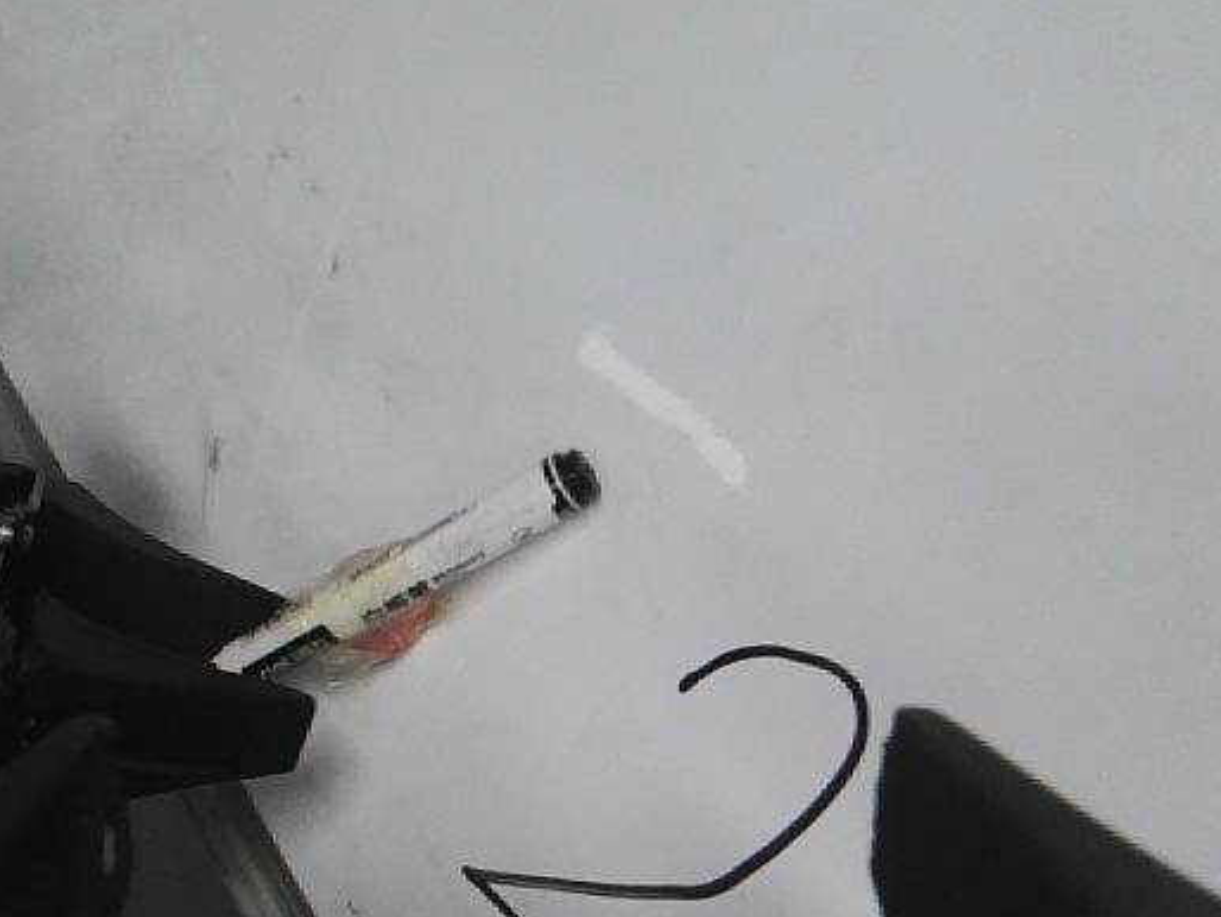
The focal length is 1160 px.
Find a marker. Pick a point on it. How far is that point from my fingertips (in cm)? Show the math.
Where the fingertips would meet: at (522, 797), depth ~ 11.7 cm
Marker: at (371, 590), depth ~ 31.0 cm
Ahead = object depth - fingertip depth = 31.0 - 11.7 = 19.3 cm
Right of the fingertips ~ -3.9 cm
Down from the fingertips ~ -0.3 cm
Distance = sqrt(ahead**2 + right**2 + down**2) = sqrt(19.3**2 + (-3.9)**2 + (-0.3)**2) = 19.7 cm
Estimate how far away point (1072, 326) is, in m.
0.23
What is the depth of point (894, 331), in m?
0.25
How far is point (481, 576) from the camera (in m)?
0.31
